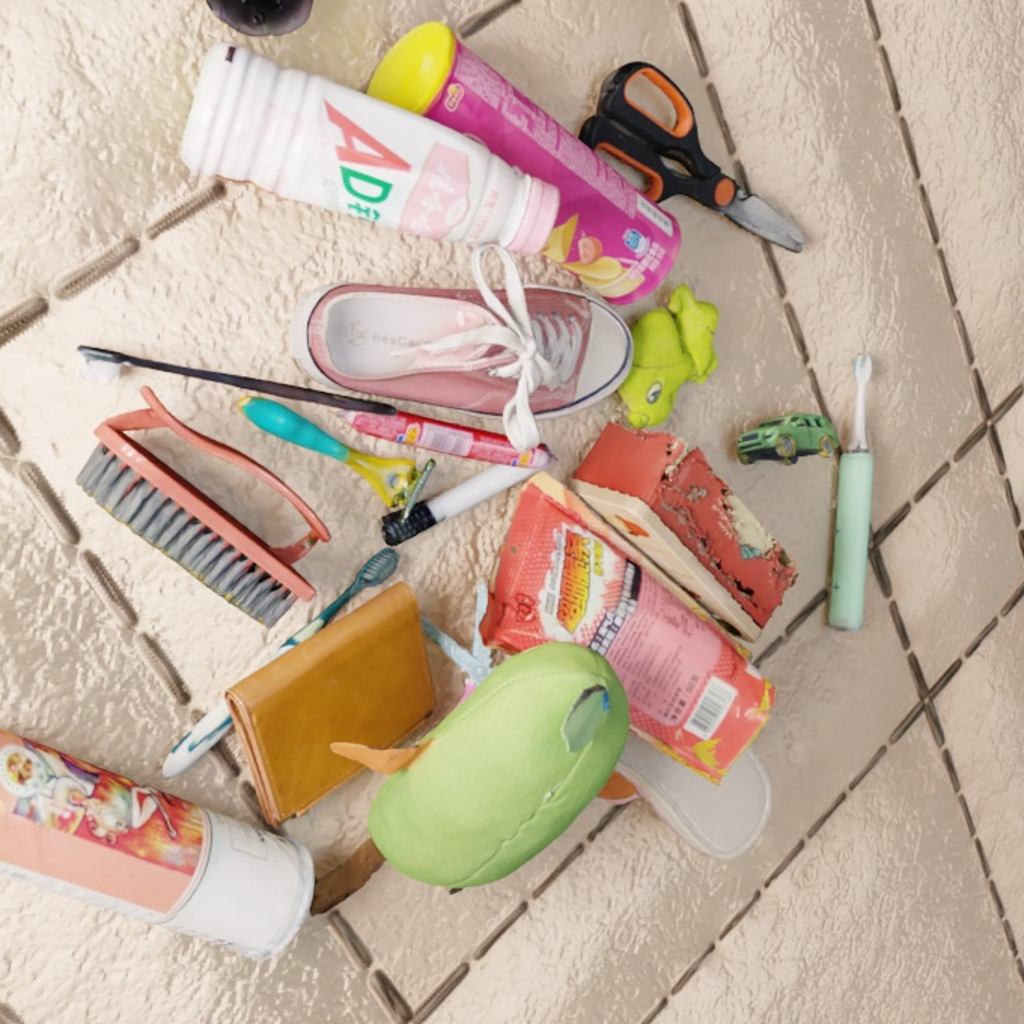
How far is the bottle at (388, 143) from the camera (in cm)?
72.8
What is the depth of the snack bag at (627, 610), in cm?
88.5
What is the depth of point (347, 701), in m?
0.805
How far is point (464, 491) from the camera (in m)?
0.862
